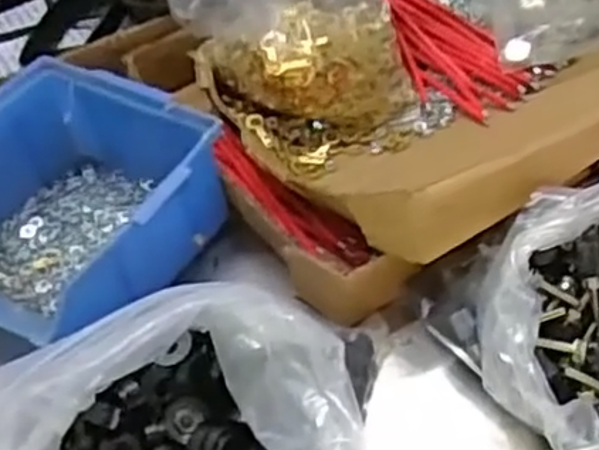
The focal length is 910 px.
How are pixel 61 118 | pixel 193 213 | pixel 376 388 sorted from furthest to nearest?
pixel 61 118, pixel 193 213, pixel 376 388

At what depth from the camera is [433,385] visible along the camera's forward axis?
0.414m

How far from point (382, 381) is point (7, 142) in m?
0.232

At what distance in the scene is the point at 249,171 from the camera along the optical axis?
0.492 meters

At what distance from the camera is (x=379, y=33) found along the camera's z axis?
511 mm

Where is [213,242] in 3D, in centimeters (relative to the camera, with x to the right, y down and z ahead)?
(-4.4, 0.9, 48.1)

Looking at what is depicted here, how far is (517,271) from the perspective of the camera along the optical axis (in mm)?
352

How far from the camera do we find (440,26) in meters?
0.547

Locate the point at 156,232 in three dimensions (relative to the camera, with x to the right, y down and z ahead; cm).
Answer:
(-6.6, 0.4, 43.8)

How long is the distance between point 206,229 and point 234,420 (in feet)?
0.421

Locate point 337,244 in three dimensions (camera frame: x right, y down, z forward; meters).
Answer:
(0.019, 0.010, 0.457)

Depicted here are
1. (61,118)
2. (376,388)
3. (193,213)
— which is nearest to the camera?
(376,388)

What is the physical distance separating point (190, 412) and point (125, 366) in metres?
0.047

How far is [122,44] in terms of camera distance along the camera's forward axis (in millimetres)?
556

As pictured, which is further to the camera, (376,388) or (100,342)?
(376,388)

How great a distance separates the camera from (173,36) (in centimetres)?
55.4

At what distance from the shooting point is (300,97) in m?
0.499

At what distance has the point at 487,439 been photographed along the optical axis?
401 mm

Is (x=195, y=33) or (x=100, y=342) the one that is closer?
(x=100, y=342)

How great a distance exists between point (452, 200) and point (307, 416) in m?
0.112

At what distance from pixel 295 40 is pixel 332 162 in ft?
0.224

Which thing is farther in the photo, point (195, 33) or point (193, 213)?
point (195, 33)

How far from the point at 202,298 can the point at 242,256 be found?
0.389 ft
